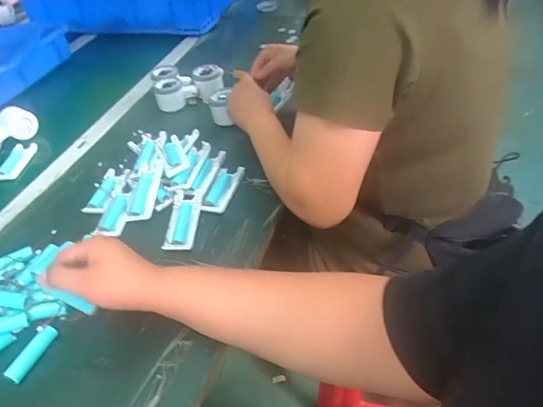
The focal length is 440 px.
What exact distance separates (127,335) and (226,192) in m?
0.255

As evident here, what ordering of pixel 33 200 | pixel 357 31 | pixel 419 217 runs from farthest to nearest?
1. pixel 33 200
2. pixel 419 217
3. pixel 357 31

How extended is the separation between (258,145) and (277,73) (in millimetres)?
199

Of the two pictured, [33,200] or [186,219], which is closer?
[186,219]

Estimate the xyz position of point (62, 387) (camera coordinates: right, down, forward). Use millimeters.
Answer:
(-224, 197, 470)

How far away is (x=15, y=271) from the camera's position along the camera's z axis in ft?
1.871

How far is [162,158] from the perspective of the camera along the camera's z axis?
27.39 inches

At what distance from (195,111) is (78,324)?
1.698 ft

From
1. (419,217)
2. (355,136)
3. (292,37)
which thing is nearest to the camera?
(355,136)

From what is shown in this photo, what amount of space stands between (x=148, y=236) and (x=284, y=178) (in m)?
0.213

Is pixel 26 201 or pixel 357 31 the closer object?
pixel 357 31

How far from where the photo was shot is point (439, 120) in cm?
53.0

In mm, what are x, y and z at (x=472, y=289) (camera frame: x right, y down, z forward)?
(152, 65, 336)

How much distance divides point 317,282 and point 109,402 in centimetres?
24.8

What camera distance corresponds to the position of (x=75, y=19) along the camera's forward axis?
1292mm

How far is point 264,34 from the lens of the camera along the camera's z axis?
121.2 centimetres

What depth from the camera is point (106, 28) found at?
1.286m

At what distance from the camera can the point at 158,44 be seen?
1.315 m

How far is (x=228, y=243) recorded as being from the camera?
0.600 m

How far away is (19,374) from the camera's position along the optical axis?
479 mm

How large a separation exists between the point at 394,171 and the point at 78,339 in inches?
17.18

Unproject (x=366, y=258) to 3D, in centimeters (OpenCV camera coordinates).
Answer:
(14.6, 8.5, 68.0)
